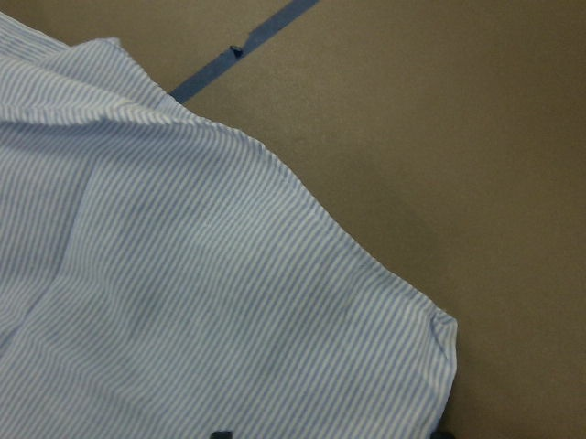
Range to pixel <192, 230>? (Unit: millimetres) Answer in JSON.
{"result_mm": 176}
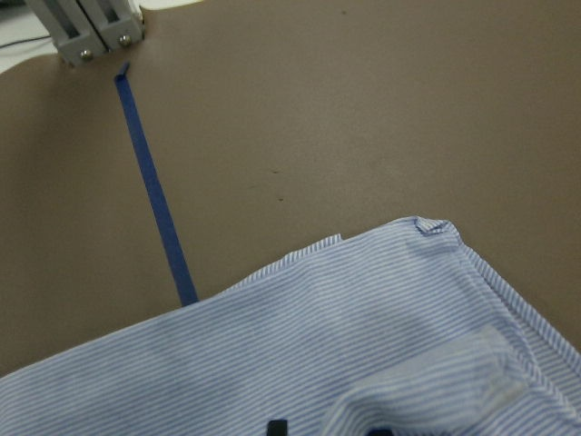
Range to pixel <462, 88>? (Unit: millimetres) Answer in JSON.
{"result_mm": 292}
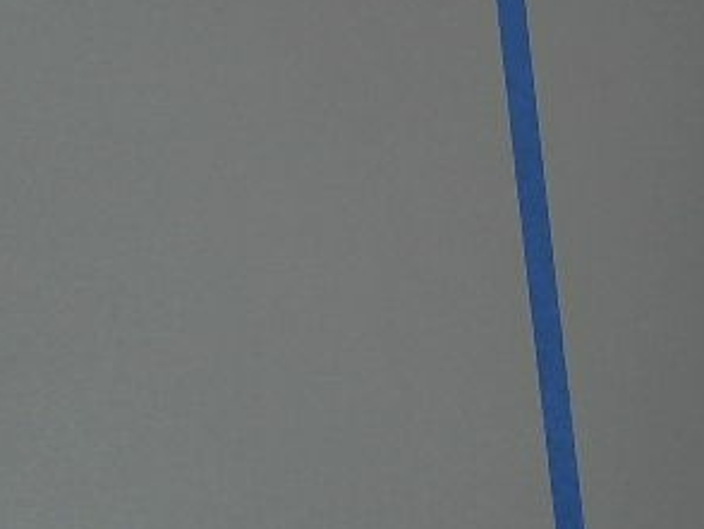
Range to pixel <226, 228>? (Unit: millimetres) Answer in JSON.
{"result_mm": 394}
